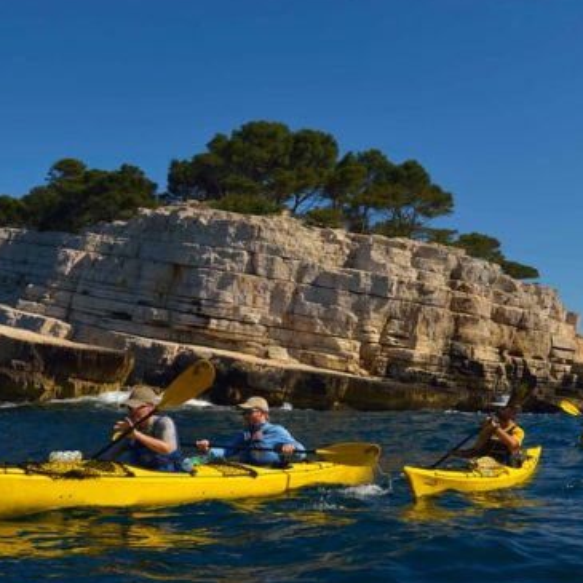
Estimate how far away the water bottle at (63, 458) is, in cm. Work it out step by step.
Edges: (47, 459), (82, 458)
True span ≈ 39.0 cm
Apparent span = sqrt((82 - 47)^2 + (459 - 458)^2) = 35 px
Focal length ≈ 750 px
Distance from the camera = focal length * true span / apparent span = 750 * 39.0 / 35 = 835.7 cm
